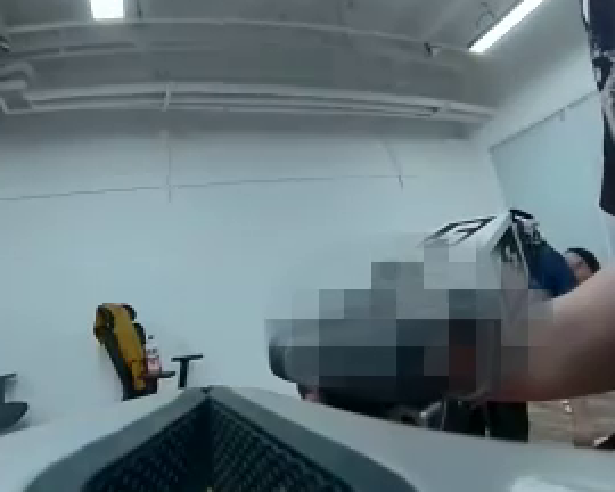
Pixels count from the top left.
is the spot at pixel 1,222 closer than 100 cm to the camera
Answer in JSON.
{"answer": false}
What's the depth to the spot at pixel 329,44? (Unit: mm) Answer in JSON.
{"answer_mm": 3398}
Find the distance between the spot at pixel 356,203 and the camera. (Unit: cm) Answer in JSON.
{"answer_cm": 362.4}
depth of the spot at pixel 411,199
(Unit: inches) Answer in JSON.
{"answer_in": 155.6}
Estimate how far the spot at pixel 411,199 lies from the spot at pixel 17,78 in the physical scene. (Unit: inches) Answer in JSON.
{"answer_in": 159.3}
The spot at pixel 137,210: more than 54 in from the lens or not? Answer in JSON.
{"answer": true}
